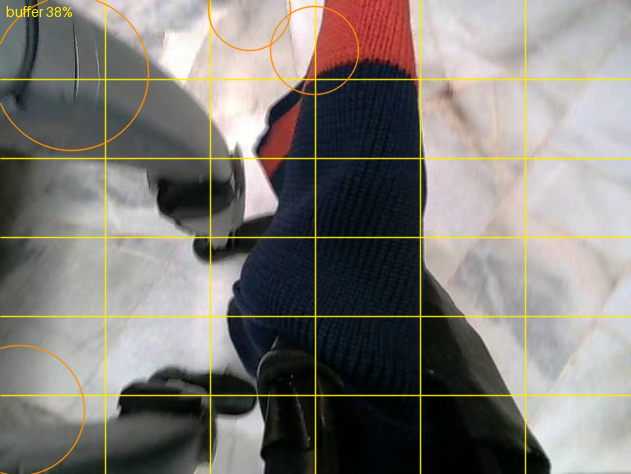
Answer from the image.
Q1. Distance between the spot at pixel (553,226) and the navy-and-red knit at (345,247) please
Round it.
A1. ~0.82 metres

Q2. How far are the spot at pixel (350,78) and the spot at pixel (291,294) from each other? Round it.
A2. Somewhere around 0.04 metres.

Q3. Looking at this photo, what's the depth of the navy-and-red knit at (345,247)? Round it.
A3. I'd estimate 0.07 metres.

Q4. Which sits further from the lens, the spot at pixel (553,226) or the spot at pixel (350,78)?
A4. The spot at pixel (553,226) sits farther back.

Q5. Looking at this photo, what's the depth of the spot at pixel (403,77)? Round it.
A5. Somewhere near 0.08 metres.

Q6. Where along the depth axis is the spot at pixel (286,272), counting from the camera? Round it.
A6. 0.07 metres or so.

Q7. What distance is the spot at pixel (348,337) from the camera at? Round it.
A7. Estimated at 0.06 metres.

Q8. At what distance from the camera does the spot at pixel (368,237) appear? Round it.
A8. About 0.07 metres from the camera.

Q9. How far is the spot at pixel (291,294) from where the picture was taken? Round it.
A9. Close to 0.07 metres.

